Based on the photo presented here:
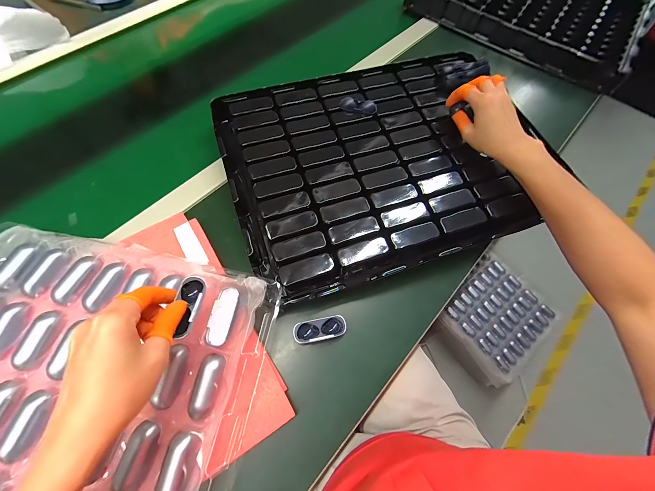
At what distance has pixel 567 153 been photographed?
1.969m

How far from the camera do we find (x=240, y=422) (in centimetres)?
27.5

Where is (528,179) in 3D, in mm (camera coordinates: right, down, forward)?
(252, -83, 350)

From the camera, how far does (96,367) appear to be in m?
0.186

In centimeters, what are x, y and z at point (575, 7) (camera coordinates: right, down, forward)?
(55.6, -53.2, 62.4)

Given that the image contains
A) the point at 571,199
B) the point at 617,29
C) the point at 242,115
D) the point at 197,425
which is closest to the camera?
the point at 197,425

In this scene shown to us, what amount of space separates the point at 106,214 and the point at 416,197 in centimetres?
44.9

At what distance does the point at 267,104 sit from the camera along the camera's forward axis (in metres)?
0.430

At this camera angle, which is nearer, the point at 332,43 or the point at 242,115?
the point at 242,115

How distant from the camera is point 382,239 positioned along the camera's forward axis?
0.345 metres

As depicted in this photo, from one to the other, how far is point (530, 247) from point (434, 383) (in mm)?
677

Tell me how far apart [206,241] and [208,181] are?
0.331 ft

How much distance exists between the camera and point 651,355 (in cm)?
26.6

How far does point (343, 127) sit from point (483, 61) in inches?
10.06

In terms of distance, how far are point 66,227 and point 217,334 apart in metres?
0.288

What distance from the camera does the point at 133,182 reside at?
43.5cm

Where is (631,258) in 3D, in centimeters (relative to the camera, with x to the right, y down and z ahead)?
(32.1, 1.3, 29.4)

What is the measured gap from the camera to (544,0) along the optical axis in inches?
24.86

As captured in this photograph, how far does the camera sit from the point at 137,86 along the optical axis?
101.9 centimetres

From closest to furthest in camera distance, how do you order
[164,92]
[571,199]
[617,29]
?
[571,199] → [617,29] → [164,92]

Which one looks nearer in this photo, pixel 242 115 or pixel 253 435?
pixel 253 435

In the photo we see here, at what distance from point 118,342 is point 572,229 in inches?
18.27
